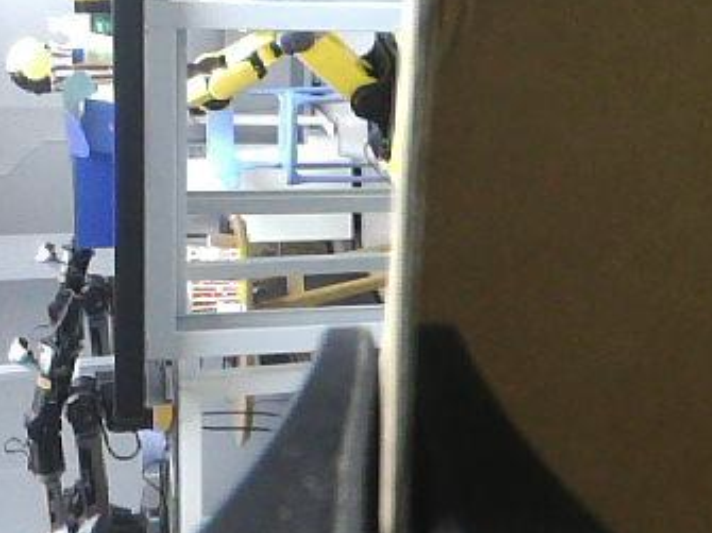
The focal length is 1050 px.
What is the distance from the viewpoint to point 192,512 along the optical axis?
1755 mm

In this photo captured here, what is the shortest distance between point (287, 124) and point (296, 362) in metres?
1.619

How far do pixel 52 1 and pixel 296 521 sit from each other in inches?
191.16

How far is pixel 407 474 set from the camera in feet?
0.314

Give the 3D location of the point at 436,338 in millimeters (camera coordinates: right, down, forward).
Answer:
(9, 8, 114)

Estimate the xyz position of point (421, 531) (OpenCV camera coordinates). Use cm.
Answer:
(0.5, 2.2, 9.1)

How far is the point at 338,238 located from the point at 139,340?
1.817 metres

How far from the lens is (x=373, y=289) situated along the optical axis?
3.026m

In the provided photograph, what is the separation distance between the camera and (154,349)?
1.570 metres

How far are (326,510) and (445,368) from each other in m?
0.026

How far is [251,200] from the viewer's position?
2.333 metres

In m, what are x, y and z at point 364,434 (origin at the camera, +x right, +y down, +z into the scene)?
(0.001, 0.014, 0.095)

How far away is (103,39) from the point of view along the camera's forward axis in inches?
88.53

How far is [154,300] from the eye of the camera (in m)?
1.547

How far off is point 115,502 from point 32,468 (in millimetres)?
319

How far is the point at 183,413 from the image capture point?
1701 millimetres

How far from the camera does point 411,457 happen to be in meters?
0.095

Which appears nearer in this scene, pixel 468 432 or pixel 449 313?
pixel 468 432

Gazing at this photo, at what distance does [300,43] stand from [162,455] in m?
1.190
